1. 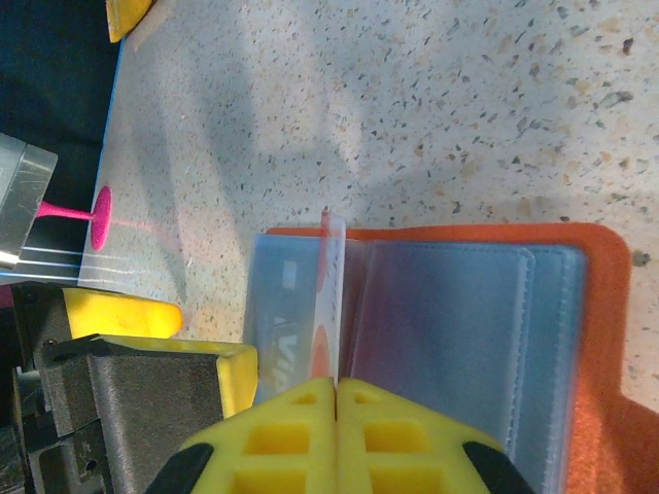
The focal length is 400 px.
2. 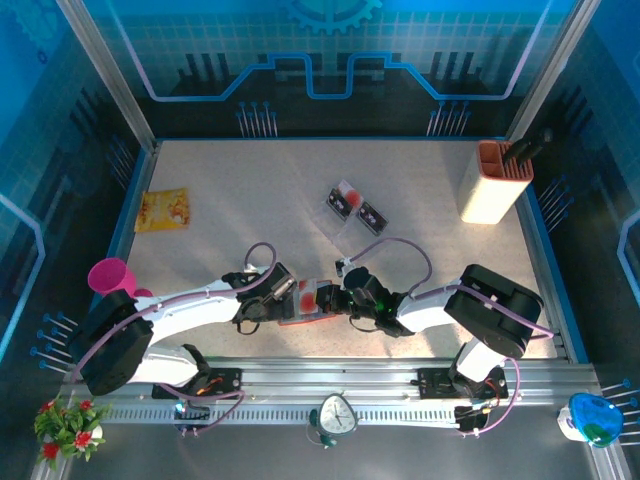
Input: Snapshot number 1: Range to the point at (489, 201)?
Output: approx. 110 millimetres
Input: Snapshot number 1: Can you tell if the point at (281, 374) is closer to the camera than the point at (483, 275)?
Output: no
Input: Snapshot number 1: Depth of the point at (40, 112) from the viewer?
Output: approx. 510 millimetres
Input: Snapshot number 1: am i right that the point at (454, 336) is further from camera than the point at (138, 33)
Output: no
